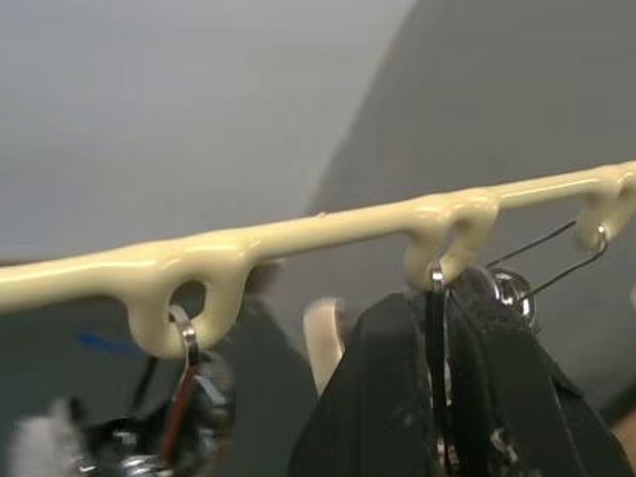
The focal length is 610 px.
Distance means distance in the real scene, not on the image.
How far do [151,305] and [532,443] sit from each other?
0.053 meters

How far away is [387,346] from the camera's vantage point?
0.079m

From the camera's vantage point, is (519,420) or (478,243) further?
(478,243)

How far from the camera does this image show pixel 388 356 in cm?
7.7

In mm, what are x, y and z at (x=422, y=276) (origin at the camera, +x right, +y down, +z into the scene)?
(17, 6, 97)

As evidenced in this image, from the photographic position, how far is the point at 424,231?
0.318 feet

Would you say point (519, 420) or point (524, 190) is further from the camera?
point (524, 190)

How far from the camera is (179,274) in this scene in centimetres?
8.6

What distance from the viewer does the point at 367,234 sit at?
9.6cm

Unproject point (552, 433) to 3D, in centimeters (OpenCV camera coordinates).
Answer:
(2.5, 2.1, 6.2)

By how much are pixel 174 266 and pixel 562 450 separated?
5.5cm

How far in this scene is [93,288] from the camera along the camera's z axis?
80 mm

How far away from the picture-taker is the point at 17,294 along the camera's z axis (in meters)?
0.074

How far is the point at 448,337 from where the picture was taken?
0.284 ft

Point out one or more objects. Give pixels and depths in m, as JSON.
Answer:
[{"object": "metal clip", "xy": [436, 274], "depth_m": 0.096}]
